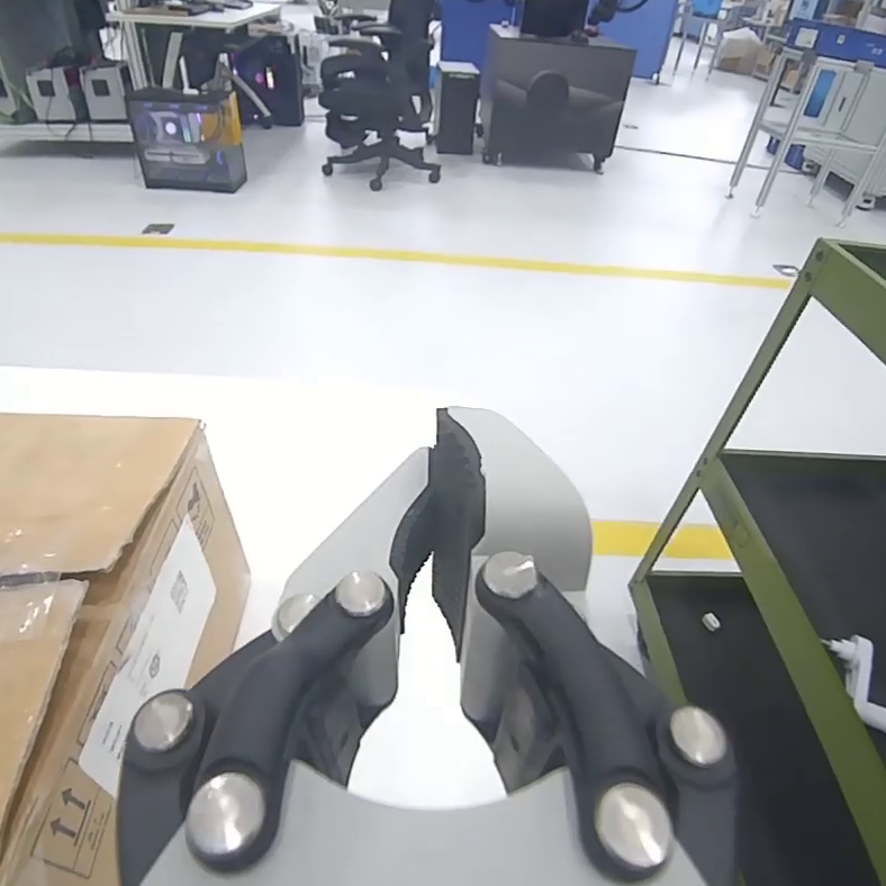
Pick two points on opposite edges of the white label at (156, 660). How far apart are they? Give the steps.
True size ≈ 12.3 cm
Edges: (102, 788), (203, 553)
Size in pixels = √((203 − 102)² + (788 − 553)²) = 256 px
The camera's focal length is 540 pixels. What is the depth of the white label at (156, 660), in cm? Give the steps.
Depth = focal length × true size / size in pixels = 540 × 12.3 / 256 = 25.9 cm
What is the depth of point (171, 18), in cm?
230.2
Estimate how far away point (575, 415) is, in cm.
154.9
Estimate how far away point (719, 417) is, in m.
1.589
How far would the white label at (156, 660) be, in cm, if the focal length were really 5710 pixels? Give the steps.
Depth = focal length × true size / size in pixels = 5710 × 12.3 / 256 = 274.3 cm
